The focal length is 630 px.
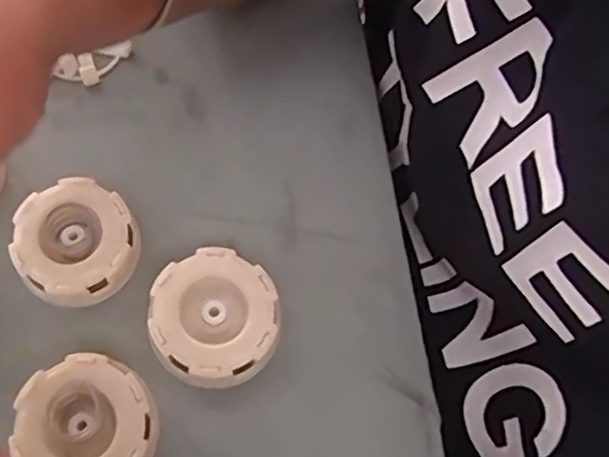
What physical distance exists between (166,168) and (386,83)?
13.5 cm

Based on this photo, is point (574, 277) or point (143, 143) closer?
point (574, 277)

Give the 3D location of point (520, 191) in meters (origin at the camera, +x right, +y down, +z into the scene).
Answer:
(0.085, -0.015, 0.273)

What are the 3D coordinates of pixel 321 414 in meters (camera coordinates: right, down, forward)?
(0.006, 0.087, 0.306)

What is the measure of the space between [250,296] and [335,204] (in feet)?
0.257

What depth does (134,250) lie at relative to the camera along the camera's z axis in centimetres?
30.9

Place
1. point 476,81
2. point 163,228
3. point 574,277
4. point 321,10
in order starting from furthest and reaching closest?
point 321,10
point 163,228
point 476,81
point 574,277

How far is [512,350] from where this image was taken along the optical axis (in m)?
0.337

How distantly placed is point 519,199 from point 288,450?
5.92 inches

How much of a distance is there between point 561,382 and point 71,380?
22.0 centimetres

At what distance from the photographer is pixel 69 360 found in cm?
27.6

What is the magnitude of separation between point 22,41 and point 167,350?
0.148m

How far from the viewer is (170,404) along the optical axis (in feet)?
0.967

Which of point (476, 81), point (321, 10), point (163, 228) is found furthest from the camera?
point (321, 10)

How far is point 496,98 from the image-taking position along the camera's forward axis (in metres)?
0.287

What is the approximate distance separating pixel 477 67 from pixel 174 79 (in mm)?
169

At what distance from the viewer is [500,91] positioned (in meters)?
0.285

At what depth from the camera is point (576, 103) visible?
25.0 centimetres

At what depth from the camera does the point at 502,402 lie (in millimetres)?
336

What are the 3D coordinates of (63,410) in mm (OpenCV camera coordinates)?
(-107, 81, 268)

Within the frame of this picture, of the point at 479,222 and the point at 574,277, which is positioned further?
the point at 479,222

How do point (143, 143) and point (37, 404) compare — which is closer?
point (37, 404)

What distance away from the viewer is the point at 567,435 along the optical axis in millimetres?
300
